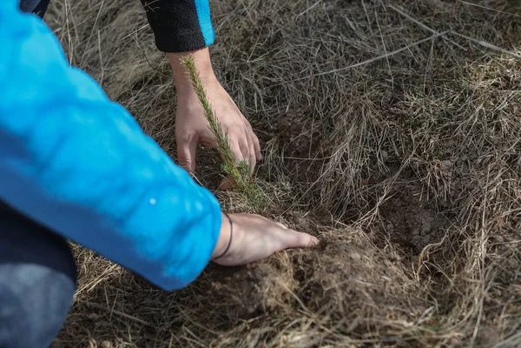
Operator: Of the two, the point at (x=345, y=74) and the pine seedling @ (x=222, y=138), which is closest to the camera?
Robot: pine seedling @ (x=222, y=138)
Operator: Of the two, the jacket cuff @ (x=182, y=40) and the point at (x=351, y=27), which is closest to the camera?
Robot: jacket cuff @ (x=182, y=40)
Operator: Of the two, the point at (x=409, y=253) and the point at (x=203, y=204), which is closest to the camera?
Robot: point at (x=203, y=204)
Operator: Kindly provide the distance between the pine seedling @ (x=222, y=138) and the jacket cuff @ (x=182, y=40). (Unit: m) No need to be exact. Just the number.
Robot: 0.2
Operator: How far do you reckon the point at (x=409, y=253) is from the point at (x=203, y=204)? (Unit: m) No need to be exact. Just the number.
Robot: 0.4
